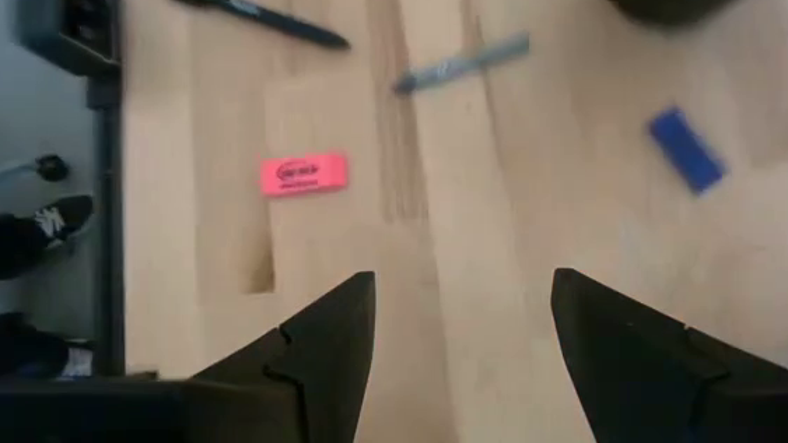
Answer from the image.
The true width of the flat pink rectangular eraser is 2.1 cm.
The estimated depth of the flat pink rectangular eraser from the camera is 26.8 cm.
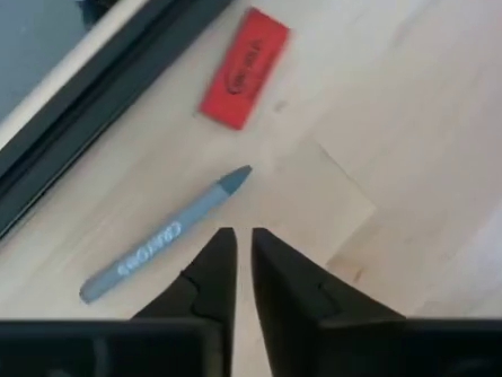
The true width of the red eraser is 1.9 cm.
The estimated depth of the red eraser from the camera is 14.9 cm.
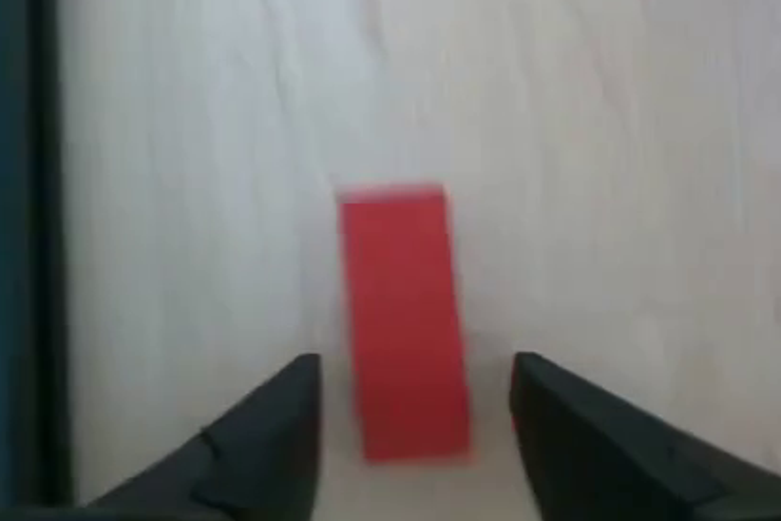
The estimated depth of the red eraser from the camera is 11.0 cm.
